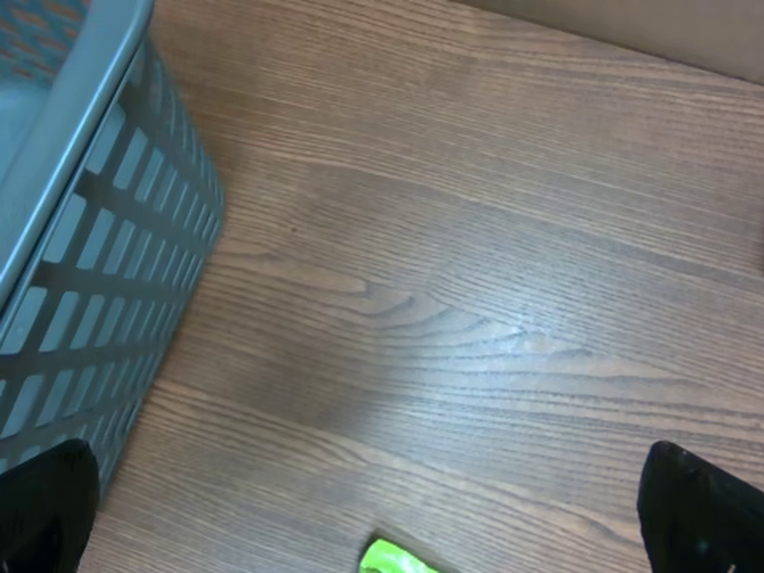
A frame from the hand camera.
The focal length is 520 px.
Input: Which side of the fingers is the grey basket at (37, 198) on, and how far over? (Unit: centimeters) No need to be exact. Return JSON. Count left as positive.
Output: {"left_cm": 9}
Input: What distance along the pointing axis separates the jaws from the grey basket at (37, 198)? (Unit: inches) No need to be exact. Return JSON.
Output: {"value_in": 3}
